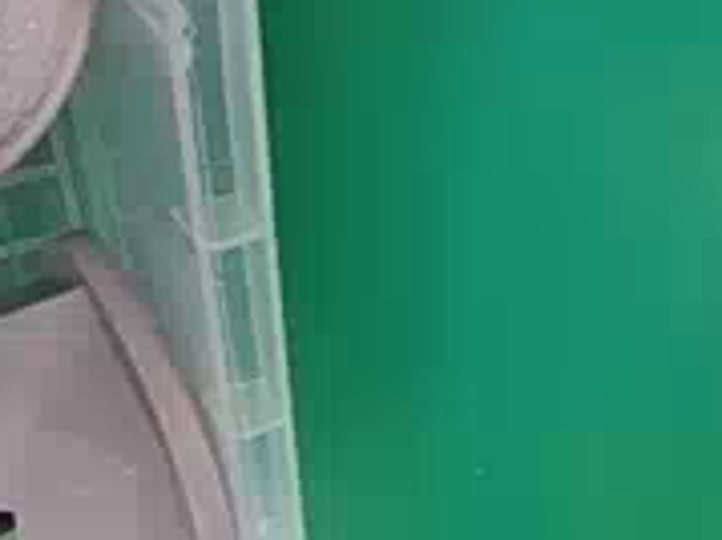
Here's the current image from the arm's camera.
Question: Say how far the spot at pixel [659, 409] is from the spot at pixel [276, 26].
1. 0.362m
2. 0.181m
Answer: 1.

Question: depth from camera for the spot at pixel [486, 223]
1. 0.392m
2. 0.232m
Answer: 1.

Question: From the camera's point of view, is the spot at pixel [659, 409] or the spot at pixel [699, 22] farther away?
1. the spot at pixel [699, 22]
2. the spot at pixel [659, 409]
Answer: 2.

Question: Determine whether the spot at pixel [276, 26] is positioned farther from the camera than the spot at pixel [586, 388].
1. No
2. Yes
Answer: 1.

